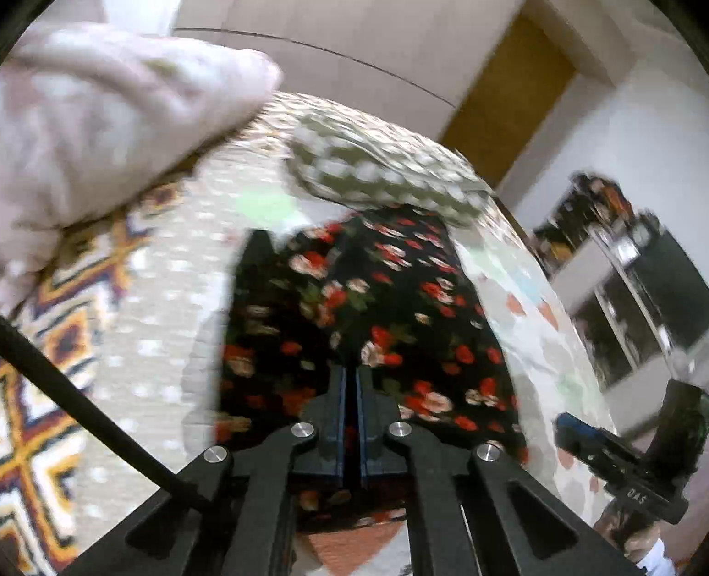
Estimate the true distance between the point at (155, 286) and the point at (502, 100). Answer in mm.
3167 mm
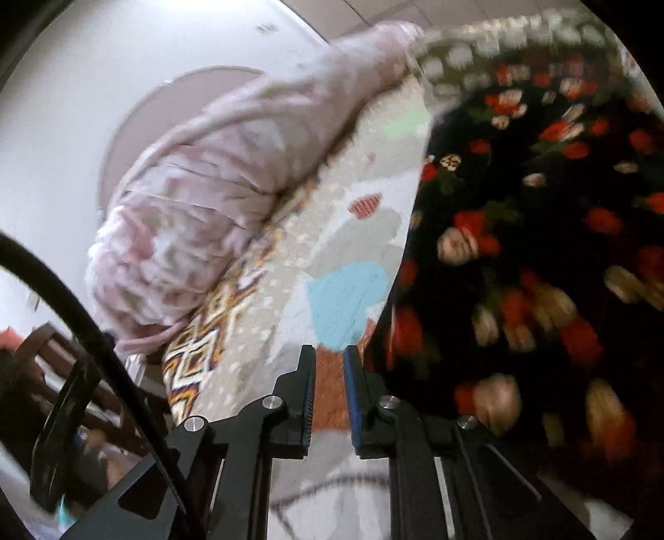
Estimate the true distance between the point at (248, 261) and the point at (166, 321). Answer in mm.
268 mm
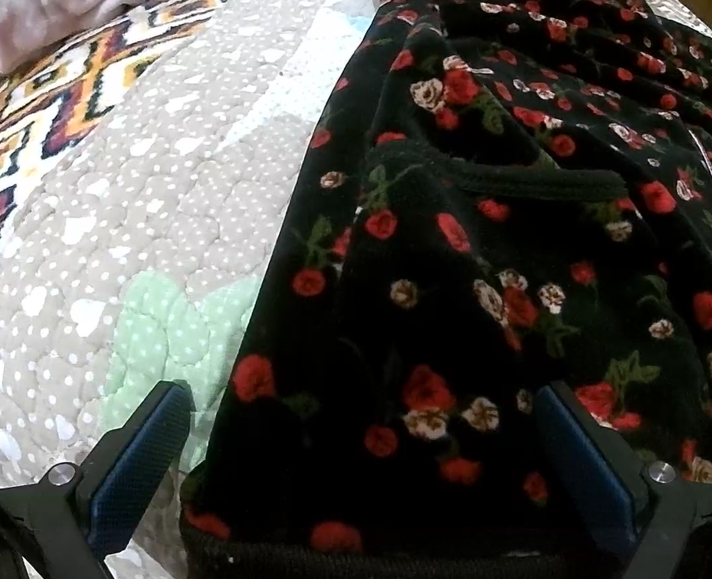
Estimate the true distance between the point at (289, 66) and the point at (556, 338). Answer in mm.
202 mm
